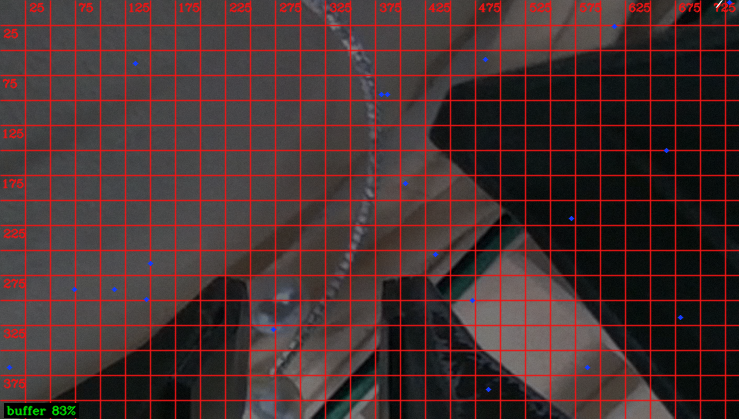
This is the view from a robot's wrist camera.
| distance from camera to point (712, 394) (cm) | 12.8 |
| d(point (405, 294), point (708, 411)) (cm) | 4.6 |
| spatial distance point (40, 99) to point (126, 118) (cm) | 1.4 |
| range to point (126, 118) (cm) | 14.6 |
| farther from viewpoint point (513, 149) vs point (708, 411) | point (513, 149) |
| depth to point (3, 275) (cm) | 14.7 |
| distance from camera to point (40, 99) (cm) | 13.7 |
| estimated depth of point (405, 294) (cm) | 13.7 |
